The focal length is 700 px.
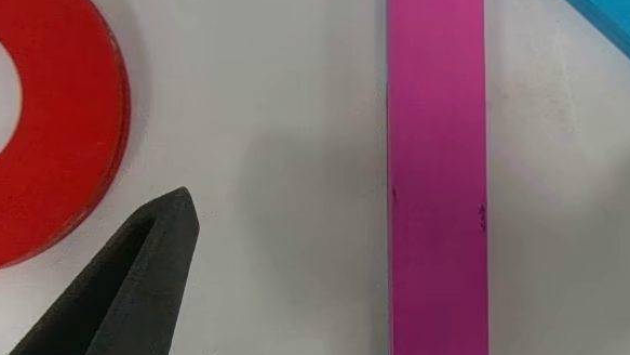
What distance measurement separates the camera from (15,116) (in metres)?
0.15

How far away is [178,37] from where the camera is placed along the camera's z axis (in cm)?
15.4

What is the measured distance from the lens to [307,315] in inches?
5.76

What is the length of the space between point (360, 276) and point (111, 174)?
0.05m

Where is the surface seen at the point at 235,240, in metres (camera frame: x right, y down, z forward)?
(-0.016, 0.013, 0.148)

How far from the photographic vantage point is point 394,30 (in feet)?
0.47

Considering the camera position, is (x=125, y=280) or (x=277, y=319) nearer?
(x=125, y=280)

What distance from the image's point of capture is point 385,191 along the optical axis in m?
0.15

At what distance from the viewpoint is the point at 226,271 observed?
0.15 metres

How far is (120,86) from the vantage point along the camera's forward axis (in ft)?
0.48

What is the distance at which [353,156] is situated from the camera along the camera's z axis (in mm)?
151

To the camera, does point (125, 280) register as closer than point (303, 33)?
Yes

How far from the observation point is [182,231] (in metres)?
0.12

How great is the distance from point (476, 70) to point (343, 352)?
65 mm

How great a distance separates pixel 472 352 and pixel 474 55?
0.198ft

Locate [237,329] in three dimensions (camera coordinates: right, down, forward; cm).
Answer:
(-1.6, 3.2, 14.6)

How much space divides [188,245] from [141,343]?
2.7 centimetres

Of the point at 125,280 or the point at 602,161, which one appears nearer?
the point at 125,280

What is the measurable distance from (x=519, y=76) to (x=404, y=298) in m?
0.06

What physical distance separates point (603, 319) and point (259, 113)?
0.09 m

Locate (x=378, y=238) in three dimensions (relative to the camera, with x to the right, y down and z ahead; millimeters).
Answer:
(14, 13, 148)
